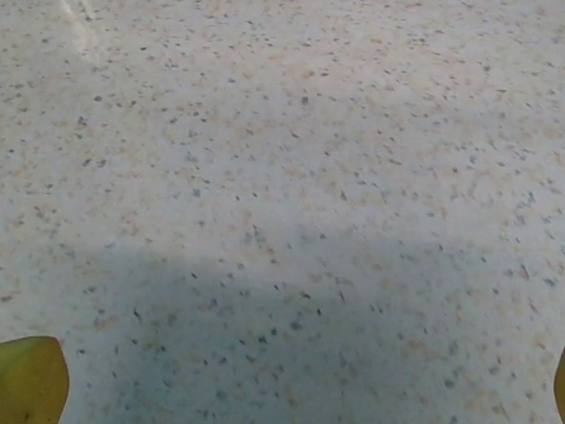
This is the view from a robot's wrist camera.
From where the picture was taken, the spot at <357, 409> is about 0.156 m away.
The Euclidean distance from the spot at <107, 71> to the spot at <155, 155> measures 0.064 m.
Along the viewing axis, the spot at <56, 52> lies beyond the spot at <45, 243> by 0.063 m.
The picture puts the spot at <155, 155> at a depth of 0.215 m.
